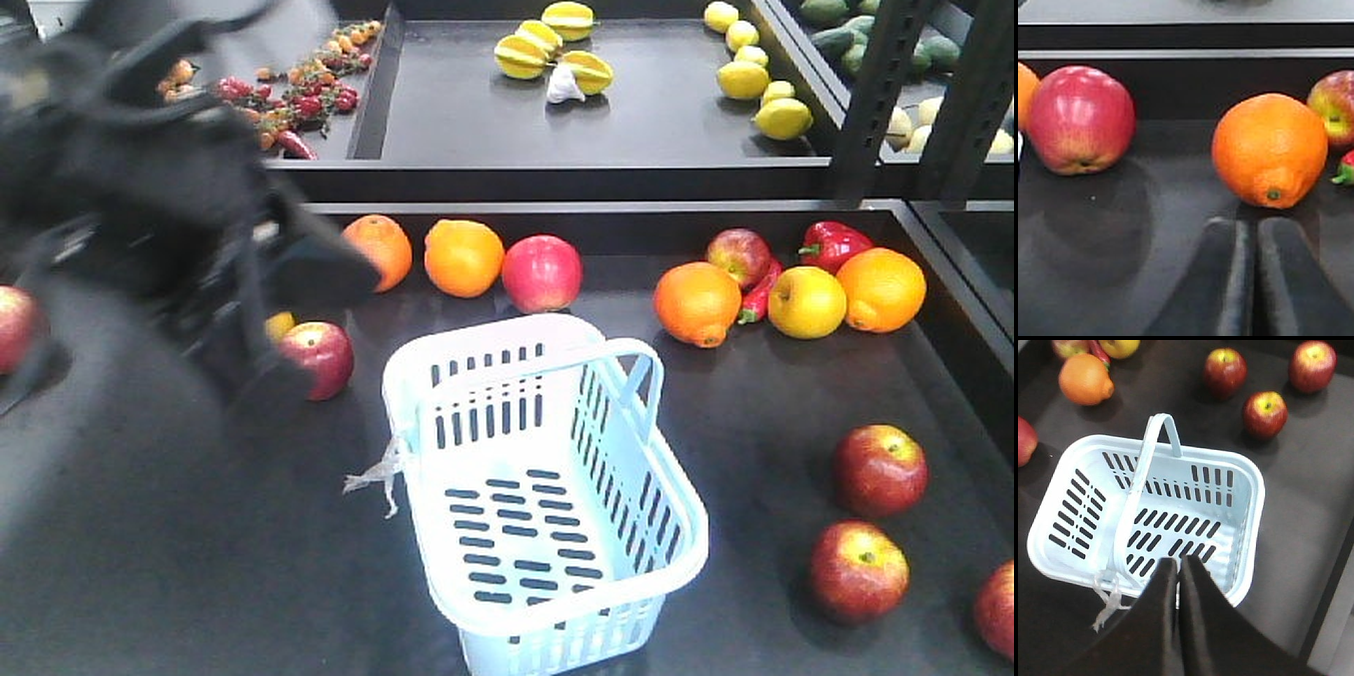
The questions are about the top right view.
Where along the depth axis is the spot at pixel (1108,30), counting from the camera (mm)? 917 mm
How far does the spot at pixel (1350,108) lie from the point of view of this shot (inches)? 27.9 in
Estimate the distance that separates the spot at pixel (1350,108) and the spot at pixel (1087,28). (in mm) 349 mm
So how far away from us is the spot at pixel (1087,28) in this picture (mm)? 921 mm
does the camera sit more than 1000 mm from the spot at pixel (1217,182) No
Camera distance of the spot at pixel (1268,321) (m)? 0.096 m
